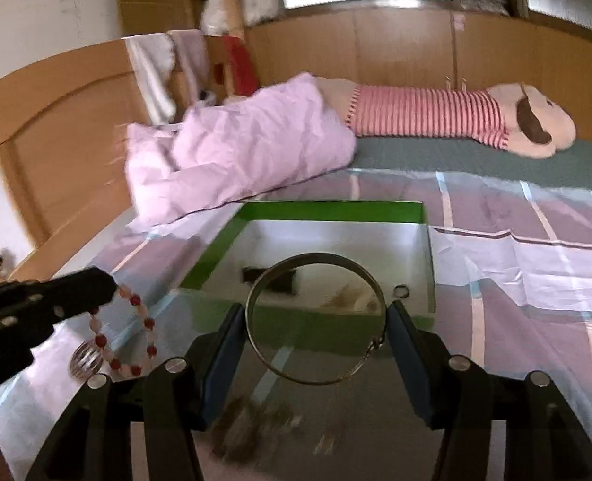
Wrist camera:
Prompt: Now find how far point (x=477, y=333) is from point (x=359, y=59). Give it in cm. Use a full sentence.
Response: In the real scene, point (x=359, y=59) and point (x=477, y=333) are separated by 106.8 cm, point to point.

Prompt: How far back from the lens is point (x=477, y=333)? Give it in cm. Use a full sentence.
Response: The estimated depth of point (x=477, y=333) from the camera is 26.6 cm.

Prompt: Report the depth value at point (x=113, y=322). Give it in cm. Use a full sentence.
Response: The z-distance from the camera to point (x=113, y=322) is 37.3 cm.

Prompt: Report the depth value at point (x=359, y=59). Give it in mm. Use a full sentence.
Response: Measured from the camera, point (x=359, y=59) is 960 mm away.

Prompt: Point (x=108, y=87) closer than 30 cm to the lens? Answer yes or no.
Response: no

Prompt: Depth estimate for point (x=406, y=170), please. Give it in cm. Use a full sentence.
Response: Point (x=406, y=170) lies at roughly 62.8 cm from the camera.

